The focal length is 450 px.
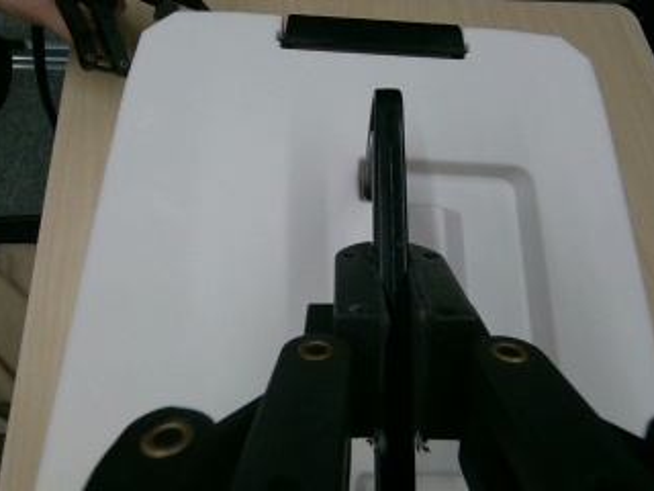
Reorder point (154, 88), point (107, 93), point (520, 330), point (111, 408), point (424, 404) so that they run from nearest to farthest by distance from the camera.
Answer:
point (424, 404) < point (111, 408) < point (520, 330) < point (154, 88) < point (107, 93)

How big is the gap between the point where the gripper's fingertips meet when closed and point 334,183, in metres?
0.04

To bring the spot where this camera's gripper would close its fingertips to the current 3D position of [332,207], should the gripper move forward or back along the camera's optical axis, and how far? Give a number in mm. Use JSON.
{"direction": "forward", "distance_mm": 20}

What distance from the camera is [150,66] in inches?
6.18

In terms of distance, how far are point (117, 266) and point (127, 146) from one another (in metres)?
0.04

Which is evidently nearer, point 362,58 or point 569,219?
point 569,219

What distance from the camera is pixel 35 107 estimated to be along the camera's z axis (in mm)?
1084

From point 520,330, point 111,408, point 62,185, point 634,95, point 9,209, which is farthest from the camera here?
point 9,209

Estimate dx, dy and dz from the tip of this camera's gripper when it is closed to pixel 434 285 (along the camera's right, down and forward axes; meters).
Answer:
(0.007, 0.001, -0.030)

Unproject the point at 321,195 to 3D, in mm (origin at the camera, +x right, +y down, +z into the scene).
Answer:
(-1, -15, 134)

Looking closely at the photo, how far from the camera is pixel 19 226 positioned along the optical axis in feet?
1.66

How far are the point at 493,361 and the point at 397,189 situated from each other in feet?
0.14

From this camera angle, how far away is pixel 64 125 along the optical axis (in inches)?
15.05

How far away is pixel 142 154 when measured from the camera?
0.443ft

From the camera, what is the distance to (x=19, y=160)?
1030mm

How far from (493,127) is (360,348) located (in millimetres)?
115

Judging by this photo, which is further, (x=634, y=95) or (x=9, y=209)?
(x=9, y=209)

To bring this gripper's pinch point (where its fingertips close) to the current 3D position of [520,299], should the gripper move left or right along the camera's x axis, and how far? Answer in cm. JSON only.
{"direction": "right", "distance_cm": 4.4}

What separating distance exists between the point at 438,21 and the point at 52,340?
46.4 centimetres

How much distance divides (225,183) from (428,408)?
9.0cm

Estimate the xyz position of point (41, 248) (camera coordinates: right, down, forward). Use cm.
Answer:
(-21.7, 0.2, 34.4)

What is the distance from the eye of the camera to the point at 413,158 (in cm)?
14.3

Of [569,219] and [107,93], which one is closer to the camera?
[569,219]

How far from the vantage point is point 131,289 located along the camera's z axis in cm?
11.2

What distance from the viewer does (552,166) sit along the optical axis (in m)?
0.15

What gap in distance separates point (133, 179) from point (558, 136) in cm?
14.2

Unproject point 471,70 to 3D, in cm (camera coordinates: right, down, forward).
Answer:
(5.4, -6.5, 16.3)
